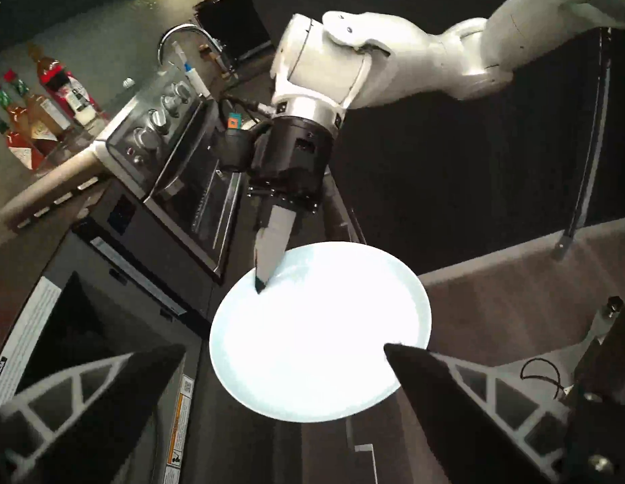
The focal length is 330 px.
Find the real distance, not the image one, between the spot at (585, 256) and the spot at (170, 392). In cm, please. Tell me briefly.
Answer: Roughly 160.4 centimeters in a straight line.
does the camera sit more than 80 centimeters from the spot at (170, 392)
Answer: No
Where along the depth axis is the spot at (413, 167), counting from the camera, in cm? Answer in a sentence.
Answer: It's roughly 105.5 centimeters from the lens.
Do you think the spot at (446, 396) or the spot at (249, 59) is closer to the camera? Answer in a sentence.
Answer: The spot at (446, 396) sits closer.
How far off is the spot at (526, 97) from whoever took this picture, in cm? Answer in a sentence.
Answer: Its depth is about 90.3 centimeters.
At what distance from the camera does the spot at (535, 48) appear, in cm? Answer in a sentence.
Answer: I'd say 39.0 centimeters.
